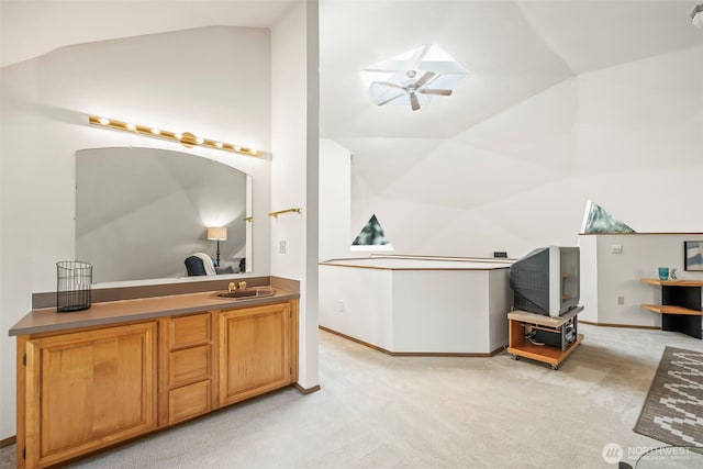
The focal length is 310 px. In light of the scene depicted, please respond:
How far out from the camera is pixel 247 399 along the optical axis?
241 cm

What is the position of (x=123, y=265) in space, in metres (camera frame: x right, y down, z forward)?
(-1.65, 0.22, 2.28)

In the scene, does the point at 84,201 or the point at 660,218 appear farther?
the point at 660,218

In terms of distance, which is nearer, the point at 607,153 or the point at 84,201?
the point at 84,201

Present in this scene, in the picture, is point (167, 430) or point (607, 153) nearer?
point (167, 430)

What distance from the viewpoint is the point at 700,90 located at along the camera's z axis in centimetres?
353

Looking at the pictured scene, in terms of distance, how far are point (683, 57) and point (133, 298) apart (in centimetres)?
575

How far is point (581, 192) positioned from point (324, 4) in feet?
15.2

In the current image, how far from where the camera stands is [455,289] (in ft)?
11.2

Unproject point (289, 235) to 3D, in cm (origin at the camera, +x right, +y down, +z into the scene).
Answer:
(-55, 1, 278)

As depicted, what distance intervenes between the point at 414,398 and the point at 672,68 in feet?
14.6

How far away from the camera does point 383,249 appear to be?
7.37 meters

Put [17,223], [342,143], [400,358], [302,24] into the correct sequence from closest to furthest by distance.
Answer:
[17,223] < [302,24] < [400,358] < [342,143]

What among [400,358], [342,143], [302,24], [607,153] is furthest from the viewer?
[342,143]

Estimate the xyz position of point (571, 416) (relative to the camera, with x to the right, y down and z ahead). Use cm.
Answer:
(154, 127, 219)

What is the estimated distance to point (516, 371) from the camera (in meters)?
2.98

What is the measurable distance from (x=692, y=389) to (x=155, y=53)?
5.12 meters

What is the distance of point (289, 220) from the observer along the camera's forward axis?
2799 mm

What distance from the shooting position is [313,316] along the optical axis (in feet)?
8.63

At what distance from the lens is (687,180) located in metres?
4.10

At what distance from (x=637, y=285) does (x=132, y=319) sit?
6.13m

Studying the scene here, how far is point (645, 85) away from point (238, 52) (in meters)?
4.54

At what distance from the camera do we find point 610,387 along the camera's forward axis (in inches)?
104
